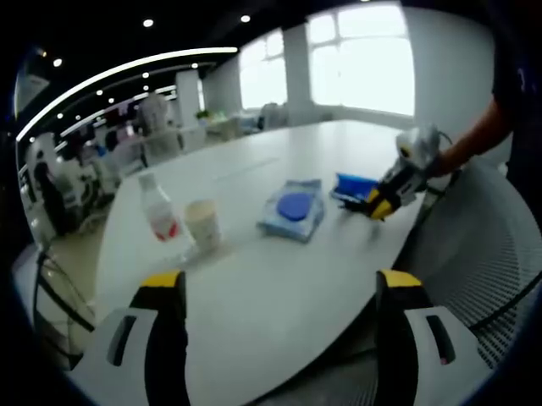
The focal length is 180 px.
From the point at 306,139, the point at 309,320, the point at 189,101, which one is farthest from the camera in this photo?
the point at 189,101

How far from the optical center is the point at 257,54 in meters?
3.245

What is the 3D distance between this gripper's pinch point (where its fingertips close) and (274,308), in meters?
0.136

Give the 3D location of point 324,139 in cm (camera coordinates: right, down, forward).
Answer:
(28.2, -35.9, 103.2)

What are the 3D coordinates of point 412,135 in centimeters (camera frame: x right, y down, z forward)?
(21.9, -10.3, 22.0)

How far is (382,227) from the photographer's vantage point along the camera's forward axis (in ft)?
1.098

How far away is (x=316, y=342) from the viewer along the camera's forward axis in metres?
0.164

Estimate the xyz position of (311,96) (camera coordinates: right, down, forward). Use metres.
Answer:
(0.575, -1.791, 2.761)

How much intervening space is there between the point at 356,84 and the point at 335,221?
2669mm

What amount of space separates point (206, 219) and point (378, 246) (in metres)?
0.315

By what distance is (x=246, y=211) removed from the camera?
1.413 ft

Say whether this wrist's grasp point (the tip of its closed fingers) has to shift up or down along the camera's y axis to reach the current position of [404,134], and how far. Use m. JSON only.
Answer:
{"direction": "up", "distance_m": 0.158}

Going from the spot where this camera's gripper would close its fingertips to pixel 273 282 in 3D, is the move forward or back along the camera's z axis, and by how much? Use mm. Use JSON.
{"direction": "forward", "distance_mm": 131}

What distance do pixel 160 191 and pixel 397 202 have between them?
40.0cm

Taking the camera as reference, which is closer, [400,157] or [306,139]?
[400,157]

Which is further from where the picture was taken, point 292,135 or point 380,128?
point 380,128

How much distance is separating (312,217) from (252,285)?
199 millimetres

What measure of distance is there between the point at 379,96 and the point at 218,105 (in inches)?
199.76

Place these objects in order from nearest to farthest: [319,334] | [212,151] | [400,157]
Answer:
[319,334], [400,157], [212,151]

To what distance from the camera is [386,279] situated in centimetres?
8.7

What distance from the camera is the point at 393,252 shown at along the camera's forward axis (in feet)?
0.895

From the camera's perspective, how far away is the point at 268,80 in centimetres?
341.0

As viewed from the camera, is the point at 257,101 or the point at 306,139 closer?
the point at 306,139

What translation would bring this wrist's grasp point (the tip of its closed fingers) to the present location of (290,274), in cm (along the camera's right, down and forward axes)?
(2.2, 6.9, 14.2)

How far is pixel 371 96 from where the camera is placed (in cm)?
202.5

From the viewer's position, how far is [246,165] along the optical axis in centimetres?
71.6

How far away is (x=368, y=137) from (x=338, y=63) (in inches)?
77.71
